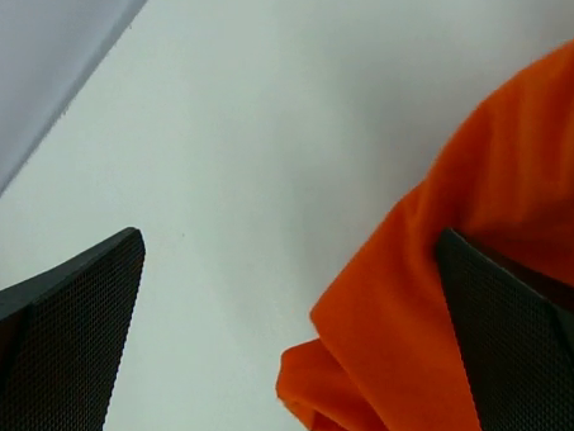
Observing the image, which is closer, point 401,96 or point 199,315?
point 401,96

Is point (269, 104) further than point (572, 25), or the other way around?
point (269, 104)

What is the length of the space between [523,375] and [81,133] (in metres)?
0.324

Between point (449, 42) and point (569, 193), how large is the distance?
3.05 inches

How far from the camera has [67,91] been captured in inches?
14.41

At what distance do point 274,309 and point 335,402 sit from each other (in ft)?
0.231

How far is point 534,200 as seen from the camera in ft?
0.445

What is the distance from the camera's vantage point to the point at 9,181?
0.436 metres

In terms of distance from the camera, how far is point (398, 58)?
0.192 m

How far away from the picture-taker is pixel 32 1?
29.3cm

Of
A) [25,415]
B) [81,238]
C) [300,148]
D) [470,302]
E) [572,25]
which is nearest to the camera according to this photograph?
[25,415]

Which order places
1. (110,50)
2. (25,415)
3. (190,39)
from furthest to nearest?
(110,50), (190,39), (25,415)

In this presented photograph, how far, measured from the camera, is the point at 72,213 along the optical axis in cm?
36.0

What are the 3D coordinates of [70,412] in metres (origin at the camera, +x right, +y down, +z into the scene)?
(-0.045, 0.041, 0.107)

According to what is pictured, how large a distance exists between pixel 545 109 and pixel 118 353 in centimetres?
13.2

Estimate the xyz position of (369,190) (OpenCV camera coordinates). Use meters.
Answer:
(0.034, -0.010, 0.206)

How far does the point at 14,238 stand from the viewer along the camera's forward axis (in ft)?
1.395

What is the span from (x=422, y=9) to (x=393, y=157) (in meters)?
0.058

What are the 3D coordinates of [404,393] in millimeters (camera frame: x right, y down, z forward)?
(38, 57, 163)

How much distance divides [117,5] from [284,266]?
0.678ft

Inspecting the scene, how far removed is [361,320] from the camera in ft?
0.556

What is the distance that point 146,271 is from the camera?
0.309m

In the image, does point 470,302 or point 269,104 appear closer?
point 470,302
